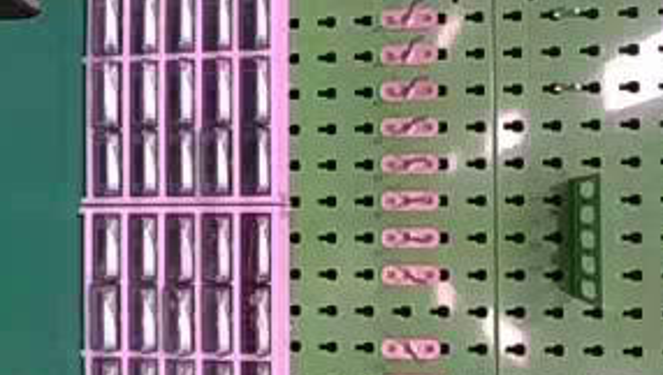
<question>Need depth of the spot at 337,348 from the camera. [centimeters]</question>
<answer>68.5 centimeters.</answer>
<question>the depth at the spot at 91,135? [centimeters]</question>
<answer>54.2 centimeters.</answer>
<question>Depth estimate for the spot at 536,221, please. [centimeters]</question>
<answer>69.1 centimeters.</answer>
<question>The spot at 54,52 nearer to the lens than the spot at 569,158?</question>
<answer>Yes.</answer>
